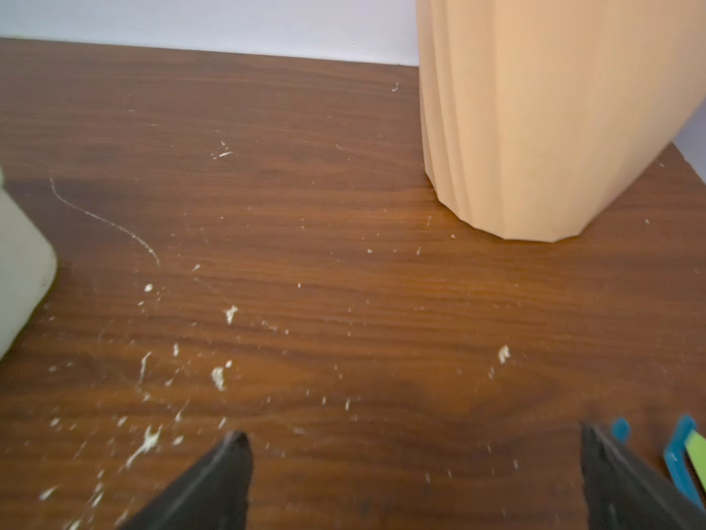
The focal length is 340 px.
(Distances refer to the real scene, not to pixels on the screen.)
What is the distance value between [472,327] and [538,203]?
0.089 metres

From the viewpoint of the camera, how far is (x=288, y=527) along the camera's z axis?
0.510ft

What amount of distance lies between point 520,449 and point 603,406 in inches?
2.10

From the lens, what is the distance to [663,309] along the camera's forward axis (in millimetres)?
198

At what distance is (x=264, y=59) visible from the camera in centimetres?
42.1

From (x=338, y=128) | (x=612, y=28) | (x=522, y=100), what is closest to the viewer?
(x=612, y=28)

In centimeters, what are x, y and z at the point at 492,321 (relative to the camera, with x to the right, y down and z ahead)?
(8.7, 3.3, 20.2)

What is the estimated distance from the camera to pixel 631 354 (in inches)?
7.22

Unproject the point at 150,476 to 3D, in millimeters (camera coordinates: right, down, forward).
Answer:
(-91, 91, 173)

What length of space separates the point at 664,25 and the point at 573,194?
9.7cm

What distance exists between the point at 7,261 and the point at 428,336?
0.230m

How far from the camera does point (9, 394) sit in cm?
20.2

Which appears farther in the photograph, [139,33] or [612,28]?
[139,33]

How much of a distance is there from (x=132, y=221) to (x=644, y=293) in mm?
361

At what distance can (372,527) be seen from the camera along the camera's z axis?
151mm

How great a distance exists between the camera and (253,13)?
1.407 feet

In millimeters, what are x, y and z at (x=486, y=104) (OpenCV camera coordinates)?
(73, -81, 176)

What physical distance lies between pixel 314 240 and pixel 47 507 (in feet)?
0.573

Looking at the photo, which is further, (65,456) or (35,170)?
(35,170)

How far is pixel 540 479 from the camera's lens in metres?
0.153

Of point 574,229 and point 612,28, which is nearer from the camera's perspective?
point 612,28

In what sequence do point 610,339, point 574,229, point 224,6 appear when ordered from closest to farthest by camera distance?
point 610,339 < point 574,229 < point 224,6

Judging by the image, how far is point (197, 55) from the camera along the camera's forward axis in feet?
1.404
